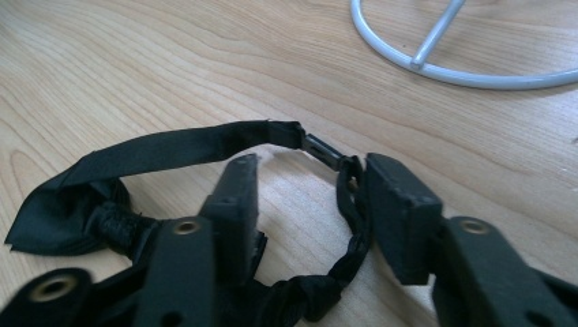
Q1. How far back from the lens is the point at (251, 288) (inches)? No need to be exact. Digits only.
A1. 3

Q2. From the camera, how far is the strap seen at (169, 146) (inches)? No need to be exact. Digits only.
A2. 4

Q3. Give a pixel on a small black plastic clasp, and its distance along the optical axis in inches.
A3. (322, 150), 5 inches

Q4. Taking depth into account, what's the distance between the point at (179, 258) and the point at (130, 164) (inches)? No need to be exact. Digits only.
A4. 3

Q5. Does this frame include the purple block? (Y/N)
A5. N

